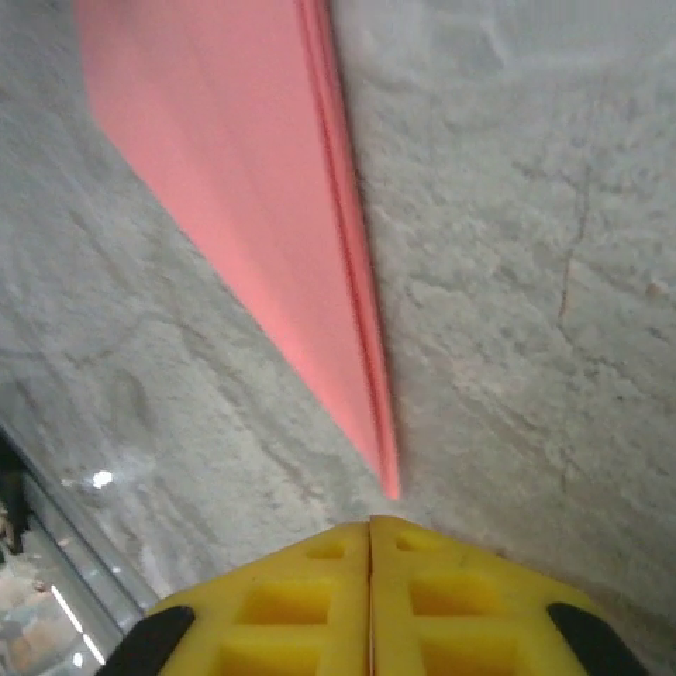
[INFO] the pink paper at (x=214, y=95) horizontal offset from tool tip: left by 1.2 inches
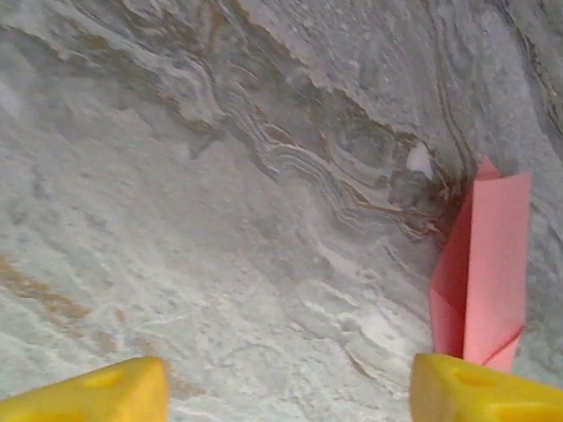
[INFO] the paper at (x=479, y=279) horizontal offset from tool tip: right by 4.4 inches
